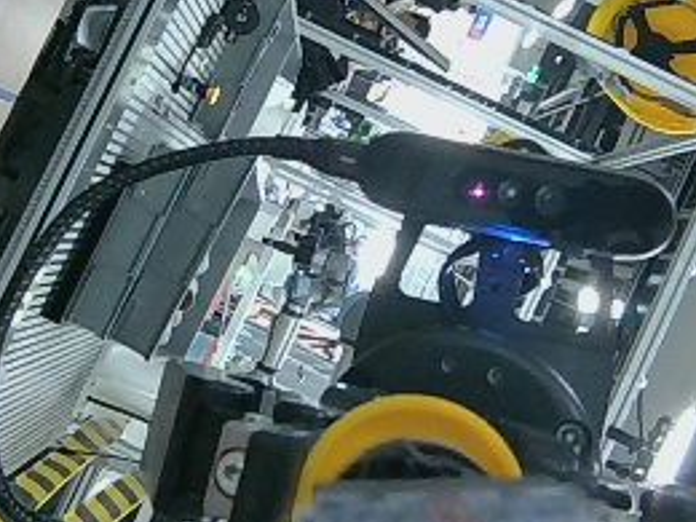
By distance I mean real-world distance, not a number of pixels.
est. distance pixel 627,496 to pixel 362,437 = 5.6 cm.
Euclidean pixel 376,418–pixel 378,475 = 1.2 cm.
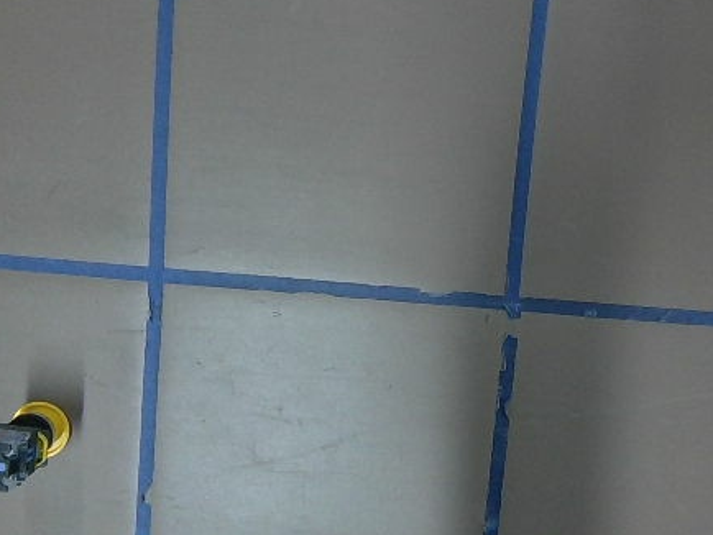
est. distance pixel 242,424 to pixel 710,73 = 39.1 cm.
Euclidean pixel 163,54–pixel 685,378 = 41.0 cm.
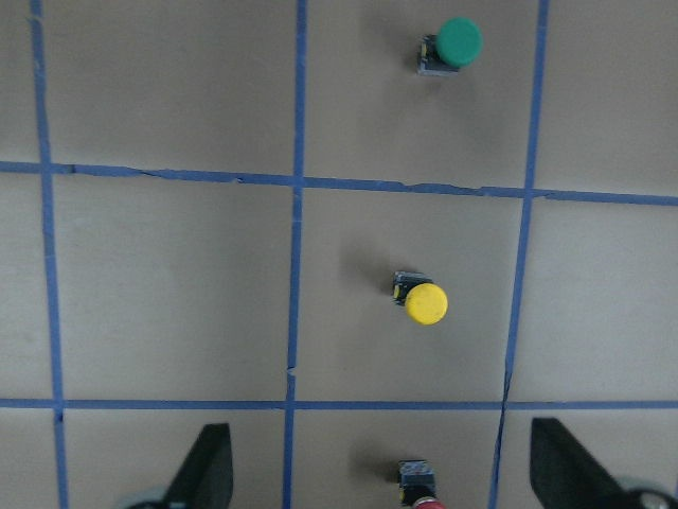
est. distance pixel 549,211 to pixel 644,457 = 33.0 cm.
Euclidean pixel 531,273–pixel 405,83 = 24.1 cm.
